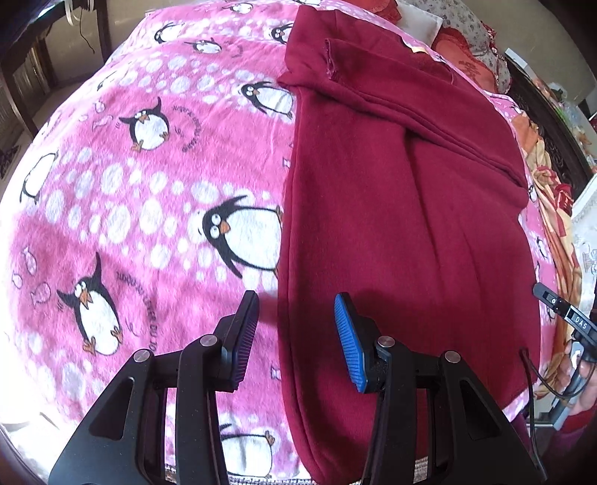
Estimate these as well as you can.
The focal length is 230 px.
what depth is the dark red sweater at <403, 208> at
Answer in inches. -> 6.2 in
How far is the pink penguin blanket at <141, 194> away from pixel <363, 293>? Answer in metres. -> 0.157 m
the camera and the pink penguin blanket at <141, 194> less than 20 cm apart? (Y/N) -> Y
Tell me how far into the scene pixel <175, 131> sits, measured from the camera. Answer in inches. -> 5.6 in
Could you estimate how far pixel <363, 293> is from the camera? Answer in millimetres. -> 136 mm
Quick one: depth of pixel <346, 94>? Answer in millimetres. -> 176 mm
